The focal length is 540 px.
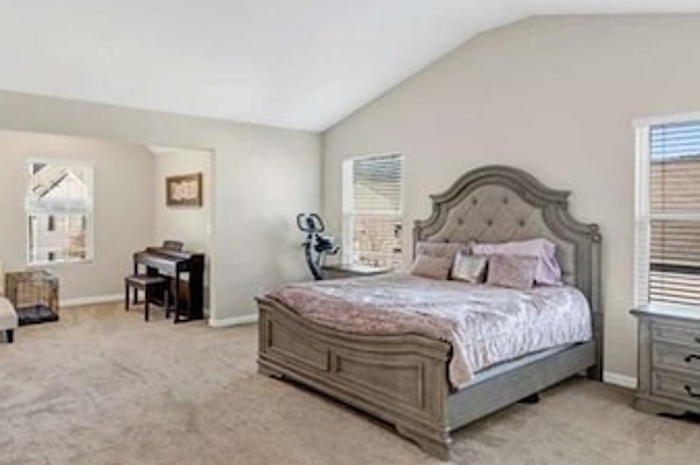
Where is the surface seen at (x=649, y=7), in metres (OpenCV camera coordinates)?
(2.06, -1.63, 4.36)

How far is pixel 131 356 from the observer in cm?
468

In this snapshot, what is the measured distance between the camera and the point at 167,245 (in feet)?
23.5

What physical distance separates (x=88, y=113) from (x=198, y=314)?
280 cm

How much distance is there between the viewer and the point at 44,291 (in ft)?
20.0

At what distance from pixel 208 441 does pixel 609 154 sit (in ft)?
12.4

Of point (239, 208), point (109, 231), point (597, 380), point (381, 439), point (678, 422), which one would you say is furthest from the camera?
point (109, 231)

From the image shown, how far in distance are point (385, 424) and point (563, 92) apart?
10.4ft

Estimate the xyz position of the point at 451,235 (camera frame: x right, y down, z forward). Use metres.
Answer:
(0.91, 0.02, 5.62)

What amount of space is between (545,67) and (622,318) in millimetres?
2154

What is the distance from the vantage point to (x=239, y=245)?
20.3 feet

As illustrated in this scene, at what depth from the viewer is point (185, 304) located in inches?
246

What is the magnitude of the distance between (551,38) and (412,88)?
4.72ft

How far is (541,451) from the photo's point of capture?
3412 millimetres

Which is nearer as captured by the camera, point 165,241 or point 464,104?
point 464,104

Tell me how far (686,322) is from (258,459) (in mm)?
2840

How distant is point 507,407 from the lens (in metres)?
4.05

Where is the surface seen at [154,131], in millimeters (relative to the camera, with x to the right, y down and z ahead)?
(-2033, -1041, 5219)

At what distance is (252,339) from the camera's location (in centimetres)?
550

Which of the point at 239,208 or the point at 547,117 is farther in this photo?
the point at 239,208

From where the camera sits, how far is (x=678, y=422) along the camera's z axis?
401cm

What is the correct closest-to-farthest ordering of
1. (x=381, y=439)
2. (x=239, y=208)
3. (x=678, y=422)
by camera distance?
(x=381, y=439) < (x=678, y=422) < (x=239, y=208)

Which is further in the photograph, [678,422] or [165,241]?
[165,241]
